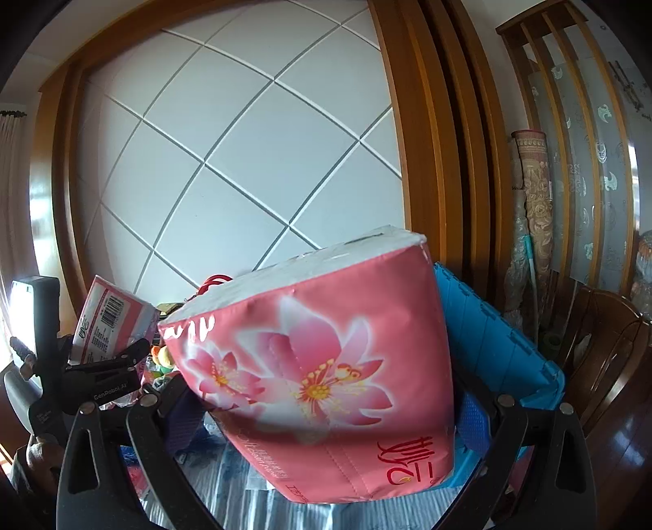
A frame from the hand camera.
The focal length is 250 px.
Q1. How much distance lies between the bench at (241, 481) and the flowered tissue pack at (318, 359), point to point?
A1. Estimated: 0.55m.

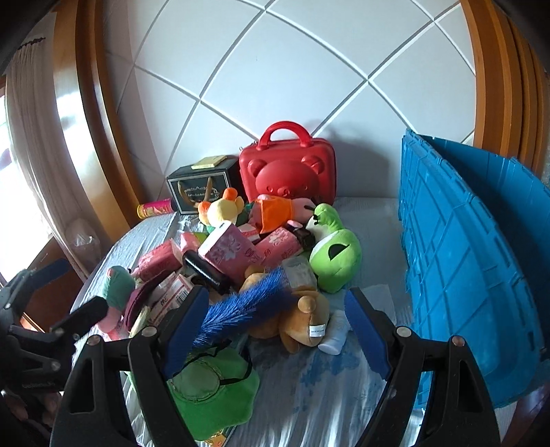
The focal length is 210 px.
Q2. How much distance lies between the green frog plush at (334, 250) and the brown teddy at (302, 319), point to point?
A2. Estimated: 0.16m.

